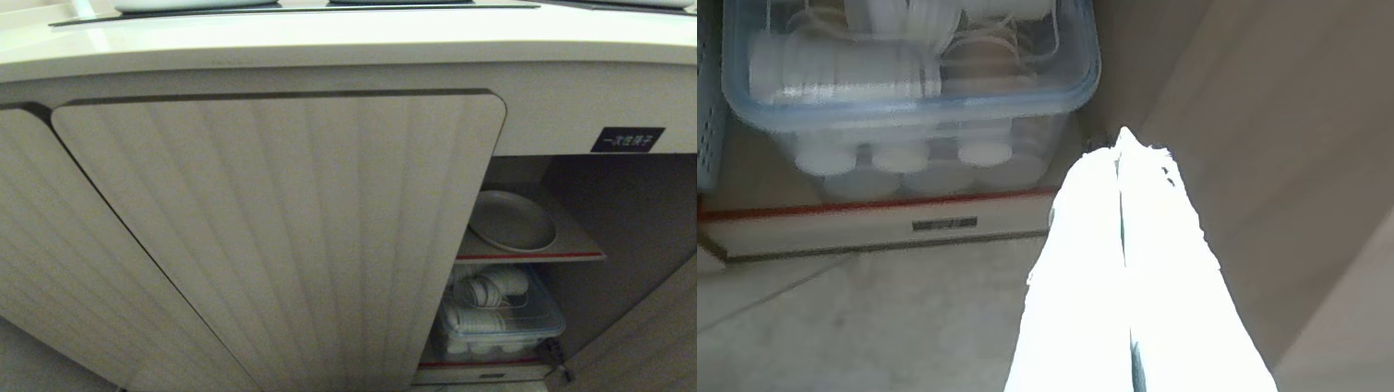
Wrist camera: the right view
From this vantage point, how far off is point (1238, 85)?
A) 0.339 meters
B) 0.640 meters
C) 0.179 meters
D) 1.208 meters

A

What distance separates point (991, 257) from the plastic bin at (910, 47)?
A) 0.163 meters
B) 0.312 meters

B

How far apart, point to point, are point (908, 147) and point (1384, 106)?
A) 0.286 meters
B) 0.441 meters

B

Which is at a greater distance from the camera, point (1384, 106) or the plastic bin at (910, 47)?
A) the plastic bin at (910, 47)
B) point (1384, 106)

A

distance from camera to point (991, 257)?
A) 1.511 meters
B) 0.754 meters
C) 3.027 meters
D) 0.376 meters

B

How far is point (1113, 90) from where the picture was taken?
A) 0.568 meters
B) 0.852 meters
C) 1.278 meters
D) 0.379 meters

A

